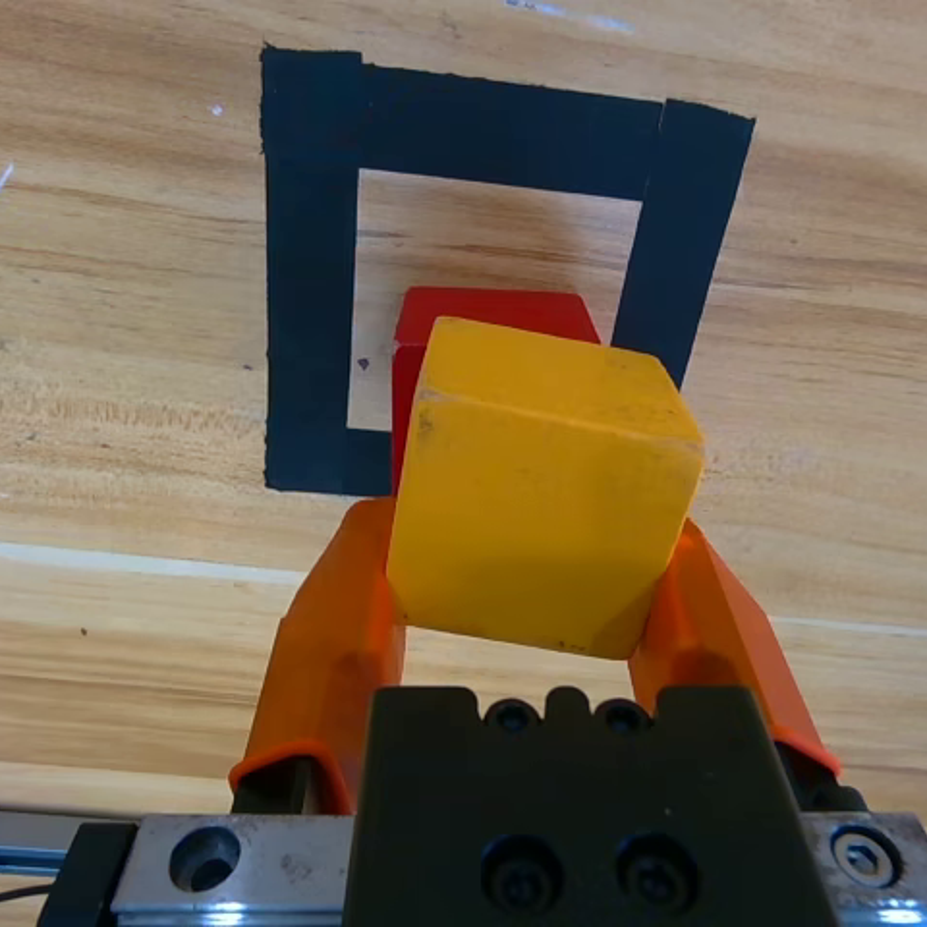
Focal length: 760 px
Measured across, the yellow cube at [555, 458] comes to 4.2 centimeters.
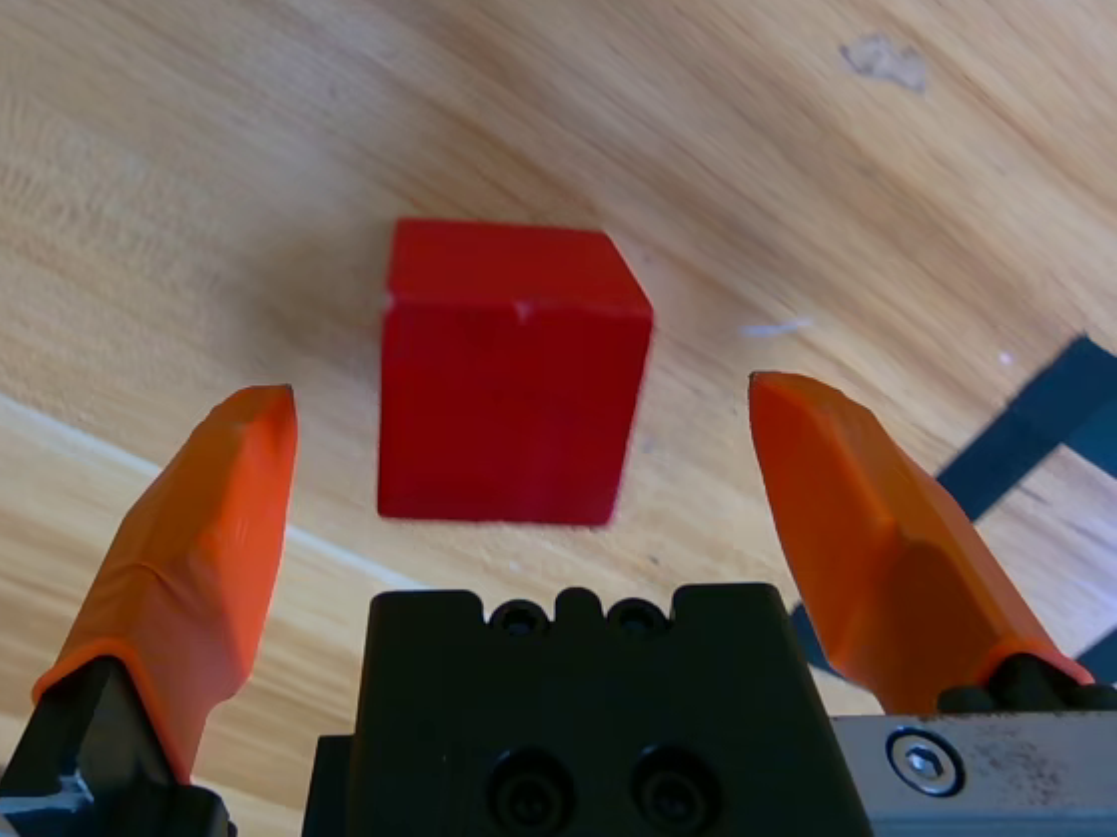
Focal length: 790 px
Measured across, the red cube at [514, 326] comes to 3.8 centimeters.
